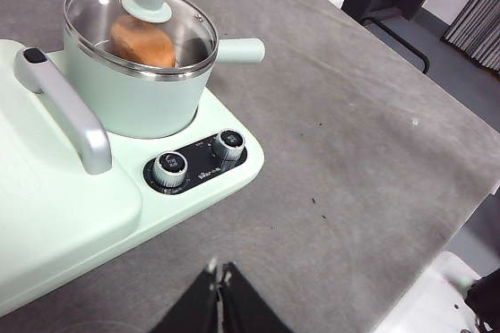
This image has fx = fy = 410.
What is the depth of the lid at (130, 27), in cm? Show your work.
Actual span ≈ 15.1 cm
Edges: (69, 31), (213, 24)
Span in pixels = √((213 - 69)² + (31 - 24)²) = 144 px
Depth = focal length · actual span / span in pixels = 410 · 15.1 / 144 = 43.0 cm
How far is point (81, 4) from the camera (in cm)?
41.4
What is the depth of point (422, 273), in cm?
51.4
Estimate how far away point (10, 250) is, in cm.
29.6
